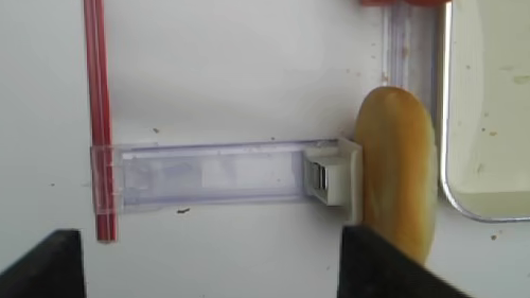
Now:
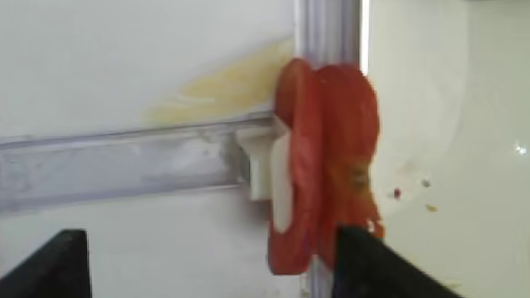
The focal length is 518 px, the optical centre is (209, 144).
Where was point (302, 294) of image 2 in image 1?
[382, 78]
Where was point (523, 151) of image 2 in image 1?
out of view
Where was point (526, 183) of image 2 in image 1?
out of view
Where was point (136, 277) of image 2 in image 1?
[226, 42]
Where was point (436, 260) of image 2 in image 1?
[509, 49]
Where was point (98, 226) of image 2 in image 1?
out of view
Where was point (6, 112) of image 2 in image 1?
out of view
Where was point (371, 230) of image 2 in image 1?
out of view
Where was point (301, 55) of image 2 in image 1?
out of view
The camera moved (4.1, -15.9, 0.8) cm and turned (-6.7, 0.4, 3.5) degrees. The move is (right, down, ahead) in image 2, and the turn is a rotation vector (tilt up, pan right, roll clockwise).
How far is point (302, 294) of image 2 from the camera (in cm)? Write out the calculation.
In image 1: (382, 78)
Lens distortion: small
Corrected for the turn = (382, 78) rotated by (6.7, -0.4, -3.5) degrees = (376, 5)
Shift in y = 5 - 294 = -289 px
Pixels from centre = 5 - 144 = -139 px
Depth = (focal length * move down - pixels from centre * move ahead) / shift = (518 * (-15.9) - (-139) * 0.8) / (-289) = (-8236.2 - (-111.2)) / (-289) = -8125 / (-289) = 28.1 cm
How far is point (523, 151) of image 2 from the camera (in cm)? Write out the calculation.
In image 1: out of view, so can't triangulate
Depth: about 26.4 cm
